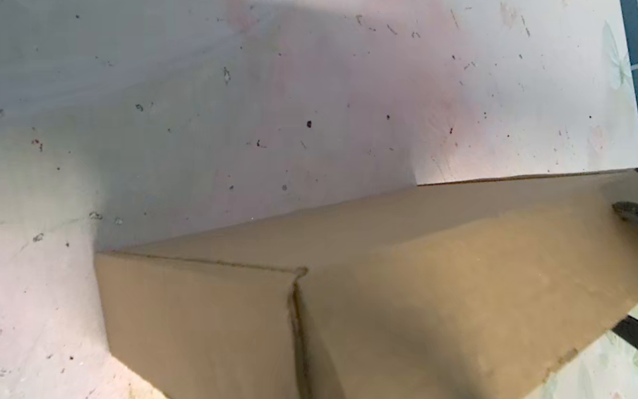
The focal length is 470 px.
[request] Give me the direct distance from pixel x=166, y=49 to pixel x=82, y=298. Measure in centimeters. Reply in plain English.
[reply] Straight line: 11.0 centimetres.
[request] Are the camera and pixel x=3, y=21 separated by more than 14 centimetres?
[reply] yep
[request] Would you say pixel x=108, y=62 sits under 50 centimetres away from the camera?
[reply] yep
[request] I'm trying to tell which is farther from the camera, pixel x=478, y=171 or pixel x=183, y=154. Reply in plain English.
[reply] Pixel x=478, y=171 lies farther out.
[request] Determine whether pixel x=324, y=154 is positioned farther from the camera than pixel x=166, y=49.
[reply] yep
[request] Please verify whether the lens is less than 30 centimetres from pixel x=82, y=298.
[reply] yep
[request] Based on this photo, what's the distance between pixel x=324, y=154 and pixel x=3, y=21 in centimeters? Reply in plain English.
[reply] I get 16.3 centimetres.
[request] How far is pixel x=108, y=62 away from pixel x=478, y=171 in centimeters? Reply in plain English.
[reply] I'd say 27.9 centimetres.
